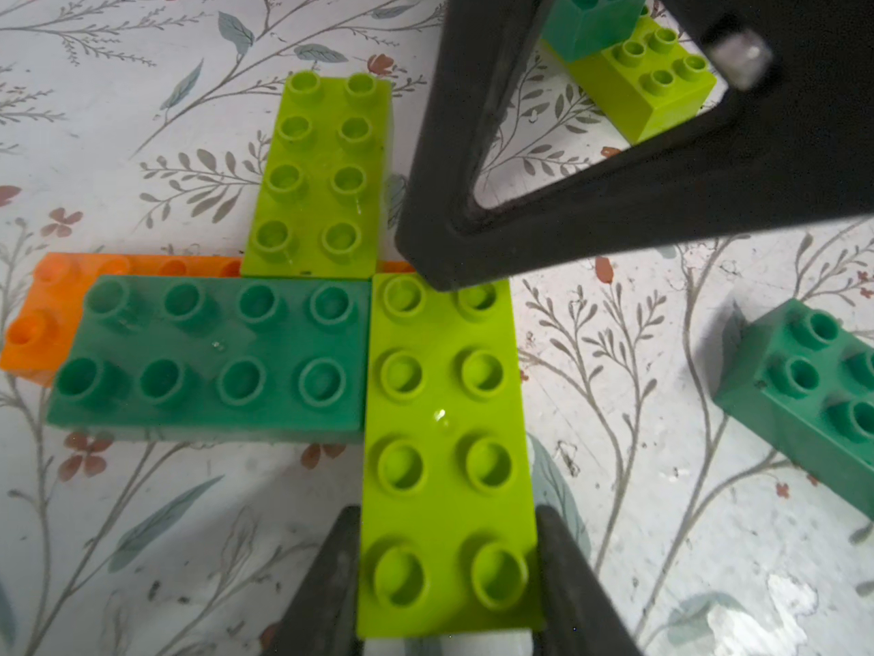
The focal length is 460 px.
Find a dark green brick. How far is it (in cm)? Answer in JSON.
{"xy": [214, 353], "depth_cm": 9.6}
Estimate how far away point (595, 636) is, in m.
0.061
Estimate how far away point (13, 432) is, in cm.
12.3
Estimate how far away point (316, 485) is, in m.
0.120
